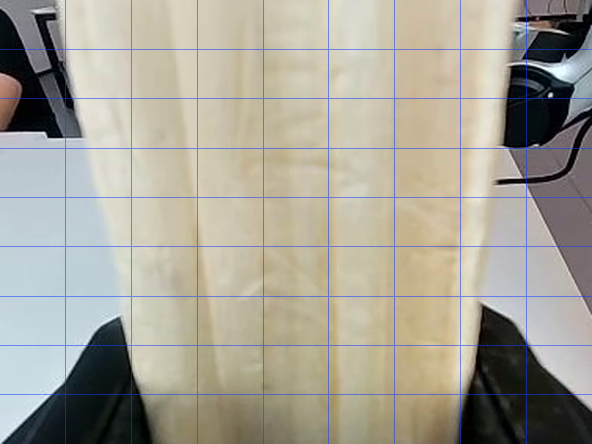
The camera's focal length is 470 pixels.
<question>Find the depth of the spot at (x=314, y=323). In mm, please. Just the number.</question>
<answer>59</answer>
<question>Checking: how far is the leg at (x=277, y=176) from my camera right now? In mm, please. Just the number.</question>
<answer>57</answer>
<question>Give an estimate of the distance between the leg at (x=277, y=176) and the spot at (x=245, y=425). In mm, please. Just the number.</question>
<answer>34</answer>
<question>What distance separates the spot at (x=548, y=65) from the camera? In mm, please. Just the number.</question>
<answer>343</answer>
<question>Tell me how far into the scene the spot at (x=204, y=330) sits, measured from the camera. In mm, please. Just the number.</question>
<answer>60</answer>
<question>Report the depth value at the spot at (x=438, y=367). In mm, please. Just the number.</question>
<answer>60</answer>
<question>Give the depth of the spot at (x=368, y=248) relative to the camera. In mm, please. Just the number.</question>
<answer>57</answer>
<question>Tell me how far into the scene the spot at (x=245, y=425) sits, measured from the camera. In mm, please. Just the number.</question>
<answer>62</answer>
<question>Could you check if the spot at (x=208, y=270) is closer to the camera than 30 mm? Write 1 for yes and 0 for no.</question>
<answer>0</answer>
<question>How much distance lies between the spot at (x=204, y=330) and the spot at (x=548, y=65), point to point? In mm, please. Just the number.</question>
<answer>360</answer>
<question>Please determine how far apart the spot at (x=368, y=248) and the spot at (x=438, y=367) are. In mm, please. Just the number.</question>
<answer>18</answer>
